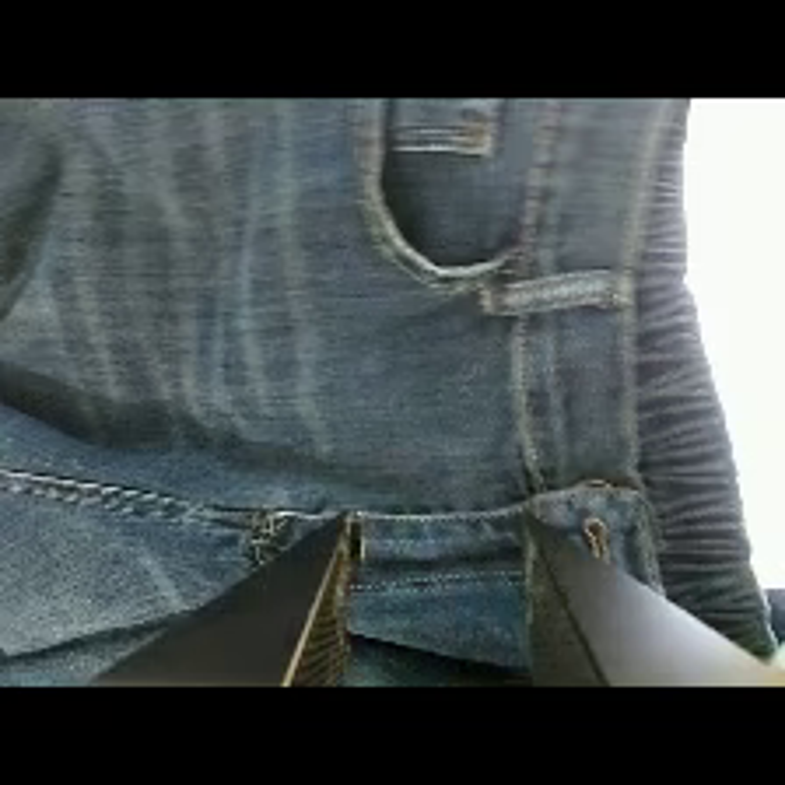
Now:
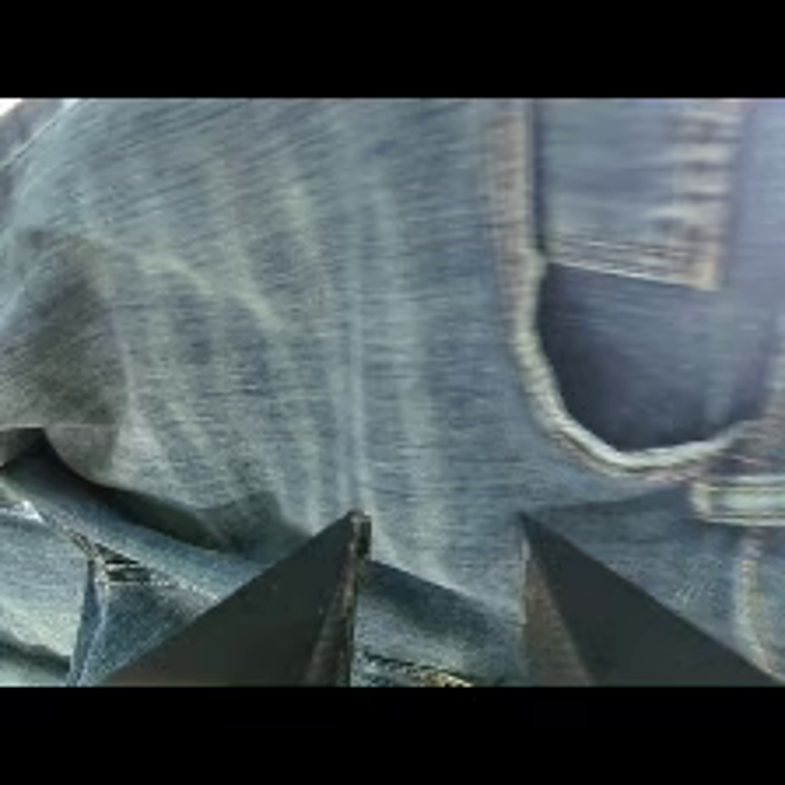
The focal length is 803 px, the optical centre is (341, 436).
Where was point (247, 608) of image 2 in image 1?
on the gripper
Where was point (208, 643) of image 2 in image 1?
on the gripper
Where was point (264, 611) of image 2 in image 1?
on the gripper
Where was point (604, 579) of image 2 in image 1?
on the gripper
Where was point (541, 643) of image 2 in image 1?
on the gripper
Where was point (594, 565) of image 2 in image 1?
on the gripper
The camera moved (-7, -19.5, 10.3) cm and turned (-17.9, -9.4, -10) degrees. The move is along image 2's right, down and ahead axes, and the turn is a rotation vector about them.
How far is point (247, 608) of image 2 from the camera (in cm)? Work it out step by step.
In image 1: it moves with the camera, so can't triangulate
Depth by eye ~ 11.9 cm
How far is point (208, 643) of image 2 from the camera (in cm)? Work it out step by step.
In image 1: it moves with the camera, so can't triangulate
Depth by eye ~ 10.8 cm
